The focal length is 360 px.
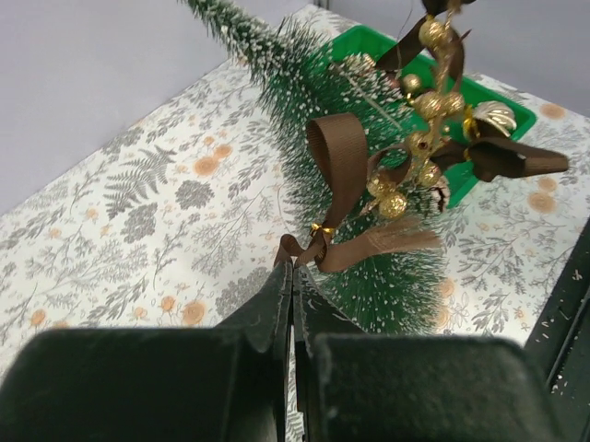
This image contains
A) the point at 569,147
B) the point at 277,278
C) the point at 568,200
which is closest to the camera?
the point at 277,278

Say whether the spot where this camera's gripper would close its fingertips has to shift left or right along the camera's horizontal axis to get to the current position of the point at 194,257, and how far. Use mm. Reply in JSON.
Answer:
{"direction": "left", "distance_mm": 143}

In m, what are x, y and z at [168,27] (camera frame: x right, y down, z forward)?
(-0.218, -0.336, 0.606)

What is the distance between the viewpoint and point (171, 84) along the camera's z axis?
0.676 meters

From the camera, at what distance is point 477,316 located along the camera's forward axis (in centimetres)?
45.7

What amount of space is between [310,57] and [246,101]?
20.65 inches

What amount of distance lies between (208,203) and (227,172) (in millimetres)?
65

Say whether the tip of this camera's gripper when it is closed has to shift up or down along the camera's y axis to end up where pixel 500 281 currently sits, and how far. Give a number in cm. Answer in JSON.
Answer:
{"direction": "down", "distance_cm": 5.8}

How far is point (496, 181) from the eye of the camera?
56.6cm

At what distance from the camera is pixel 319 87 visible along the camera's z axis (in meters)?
0.192

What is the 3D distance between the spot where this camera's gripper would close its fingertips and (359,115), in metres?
0.096

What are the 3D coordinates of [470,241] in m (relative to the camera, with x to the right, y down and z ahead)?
(0.250, 0.025, 0.512)

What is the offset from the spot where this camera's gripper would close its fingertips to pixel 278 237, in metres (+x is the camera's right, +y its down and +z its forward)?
(-0.024, -0.001, 0.377)

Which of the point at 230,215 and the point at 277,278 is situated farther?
the point at 230,215

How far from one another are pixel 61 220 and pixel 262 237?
0.317 metres

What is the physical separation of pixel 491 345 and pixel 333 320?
0.054 metres

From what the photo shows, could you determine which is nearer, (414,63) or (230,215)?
(230,215)

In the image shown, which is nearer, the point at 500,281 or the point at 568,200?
the point at 500,281

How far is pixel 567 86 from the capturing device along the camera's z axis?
65.2 cm

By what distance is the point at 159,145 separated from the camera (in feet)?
2.065

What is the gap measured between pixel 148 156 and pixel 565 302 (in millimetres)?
671

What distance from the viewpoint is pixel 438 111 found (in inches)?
6.95

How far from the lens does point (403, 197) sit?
0.173 m

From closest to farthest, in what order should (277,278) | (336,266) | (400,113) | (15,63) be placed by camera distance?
(277,278), (336,266), (400,113), (15,63)

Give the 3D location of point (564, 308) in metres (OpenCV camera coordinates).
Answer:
(0.358, 0.113, 0.474)

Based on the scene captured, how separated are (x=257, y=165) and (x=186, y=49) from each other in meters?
0.271

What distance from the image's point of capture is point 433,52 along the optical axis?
0.620 ft
